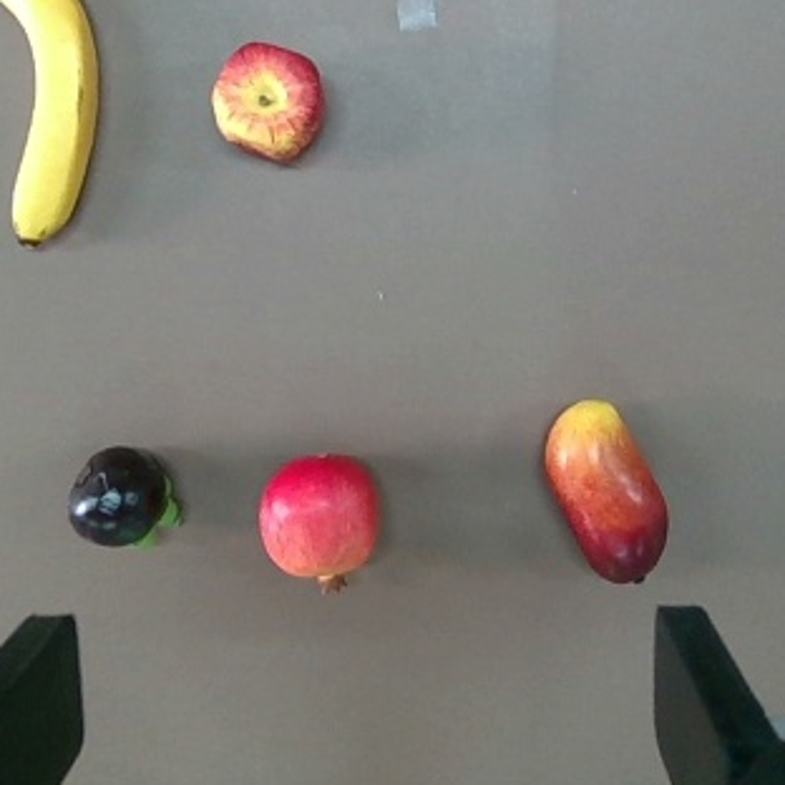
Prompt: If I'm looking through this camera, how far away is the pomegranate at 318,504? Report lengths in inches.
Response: Its depth is about 23.7 in.

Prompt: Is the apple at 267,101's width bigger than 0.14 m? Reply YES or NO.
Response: NO

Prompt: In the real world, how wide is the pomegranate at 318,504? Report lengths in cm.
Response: Somewhere near 7.4 cm.

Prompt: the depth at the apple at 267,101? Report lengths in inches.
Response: 23.1 in.

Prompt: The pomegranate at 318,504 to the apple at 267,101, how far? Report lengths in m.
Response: Approximately 0.248 m.

